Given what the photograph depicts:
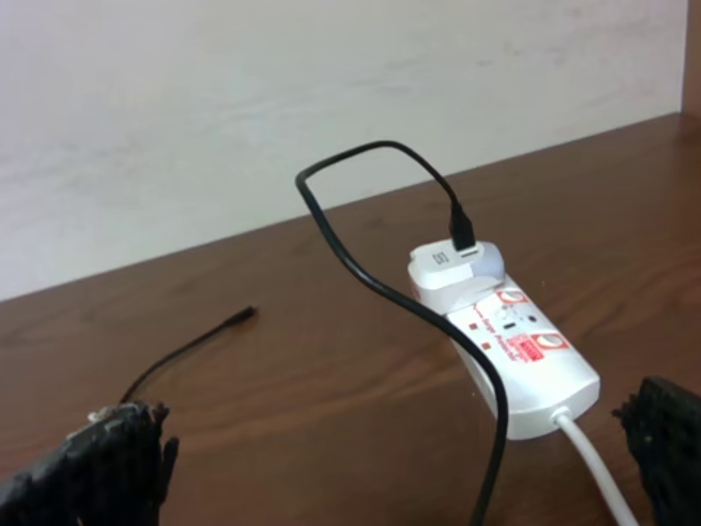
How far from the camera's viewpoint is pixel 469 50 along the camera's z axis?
1.826 feet

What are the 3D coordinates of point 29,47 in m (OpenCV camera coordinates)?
(-0.330, -0.222, 0.503)

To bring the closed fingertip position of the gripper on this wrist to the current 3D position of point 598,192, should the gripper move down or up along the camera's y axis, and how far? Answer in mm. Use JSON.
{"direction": "up", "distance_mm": 110}

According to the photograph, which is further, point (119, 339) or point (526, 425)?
point (119, 339)

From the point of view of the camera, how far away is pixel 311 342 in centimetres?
39.5

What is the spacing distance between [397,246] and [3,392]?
39.0 cm

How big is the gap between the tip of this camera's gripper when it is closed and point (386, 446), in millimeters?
212

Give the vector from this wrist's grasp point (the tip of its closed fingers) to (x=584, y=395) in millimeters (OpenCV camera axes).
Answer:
(129, 41, 169)

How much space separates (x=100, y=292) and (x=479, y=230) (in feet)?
1.45

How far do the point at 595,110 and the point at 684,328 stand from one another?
40.5 centimetres

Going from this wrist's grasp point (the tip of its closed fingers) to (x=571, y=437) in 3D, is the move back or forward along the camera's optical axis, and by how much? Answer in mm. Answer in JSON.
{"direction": "forward", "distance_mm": 152}

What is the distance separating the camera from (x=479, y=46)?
55.5 cm

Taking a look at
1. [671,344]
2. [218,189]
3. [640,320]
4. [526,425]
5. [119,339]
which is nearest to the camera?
[526,425]

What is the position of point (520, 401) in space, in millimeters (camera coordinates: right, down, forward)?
(97, 79, 265)

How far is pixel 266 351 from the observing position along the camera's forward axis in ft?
1.31

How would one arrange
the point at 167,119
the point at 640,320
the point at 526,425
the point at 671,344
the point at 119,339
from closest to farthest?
the point at 526,425, the point at 671,344, the point at 640,320, the point at 119,339, the point at 167,119

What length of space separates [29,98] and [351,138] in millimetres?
352

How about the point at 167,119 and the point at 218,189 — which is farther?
the point at 218,189

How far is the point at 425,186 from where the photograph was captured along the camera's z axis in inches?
24.19

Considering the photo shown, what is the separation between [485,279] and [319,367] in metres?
0.14

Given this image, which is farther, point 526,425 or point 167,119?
point 167,119

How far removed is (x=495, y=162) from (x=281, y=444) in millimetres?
464

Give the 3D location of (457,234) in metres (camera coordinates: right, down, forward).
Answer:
(0.080, -0.021, 0.346)

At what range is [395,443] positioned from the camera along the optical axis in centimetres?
29.2

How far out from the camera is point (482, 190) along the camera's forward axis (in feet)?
1.84

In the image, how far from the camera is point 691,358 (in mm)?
284

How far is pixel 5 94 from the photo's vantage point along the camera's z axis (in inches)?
20.46
